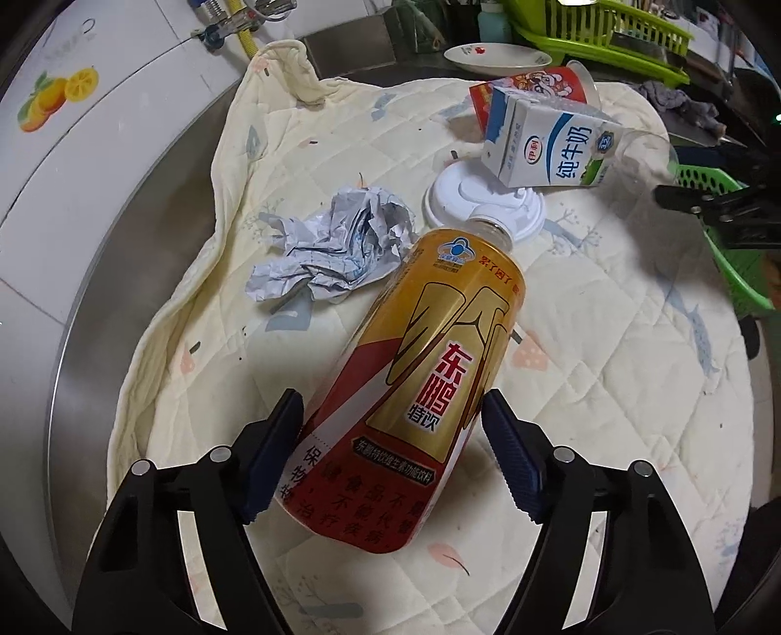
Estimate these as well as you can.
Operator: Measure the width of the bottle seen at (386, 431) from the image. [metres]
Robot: Best guess: 0.053 metres.
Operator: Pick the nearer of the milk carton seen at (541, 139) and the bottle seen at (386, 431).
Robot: The bottle is nearer.
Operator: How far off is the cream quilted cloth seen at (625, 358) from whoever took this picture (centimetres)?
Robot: Its depth is about 14.2 centimetres.
